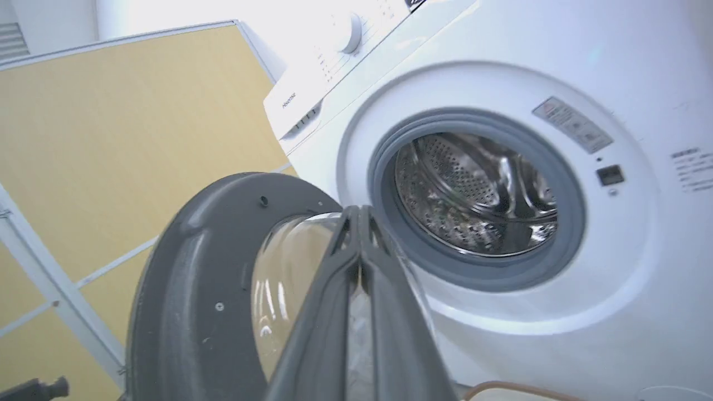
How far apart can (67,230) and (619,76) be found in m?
1.329

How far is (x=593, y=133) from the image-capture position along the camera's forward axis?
0.300m

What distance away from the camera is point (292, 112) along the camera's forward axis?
571 mm

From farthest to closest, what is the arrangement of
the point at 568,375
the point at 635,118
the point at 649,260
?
the point at 568,375, the point at 649,260, the point at 635,118

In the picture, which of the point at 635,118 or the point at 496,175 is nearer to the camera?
the point at 635,118

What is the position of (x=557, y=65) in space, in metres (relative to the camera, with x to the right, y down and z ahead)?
(0.208, -0.136, 0.276)

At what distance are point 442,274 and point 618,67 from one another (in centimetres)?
43.3

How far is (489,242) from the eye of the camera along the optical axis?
496mm

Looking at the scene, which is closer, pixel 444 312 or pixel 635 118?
pixel 635 118

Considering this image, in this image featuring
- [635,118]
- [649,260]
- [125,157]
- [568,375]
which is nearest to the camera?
[635,118]

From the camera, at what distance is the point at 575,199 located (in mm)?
348

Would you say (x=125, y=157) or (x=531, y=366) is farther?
(x=125, y=157)

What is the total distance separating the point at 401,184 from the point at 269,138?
2.880 ft

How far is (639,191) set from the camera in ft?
0.980

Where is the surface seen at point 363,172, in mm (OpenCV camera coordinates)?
(15, -51, 562)

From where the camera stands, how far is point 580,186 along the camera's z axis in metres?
0.337

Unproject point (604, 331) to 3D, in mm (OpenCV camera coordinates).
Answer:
(375, 204, 396)

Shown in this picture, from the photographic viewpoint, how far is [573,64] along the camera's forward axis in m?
0.267

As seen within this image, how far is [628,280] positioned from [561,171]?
0.582ft

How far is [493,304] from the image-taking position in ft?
1.713

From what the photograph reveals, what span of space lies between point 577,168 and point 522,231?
0.487 feet

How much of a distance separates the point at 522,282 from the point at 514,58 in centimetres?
35.4

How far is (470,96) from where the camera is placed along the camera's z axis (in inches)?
14.07
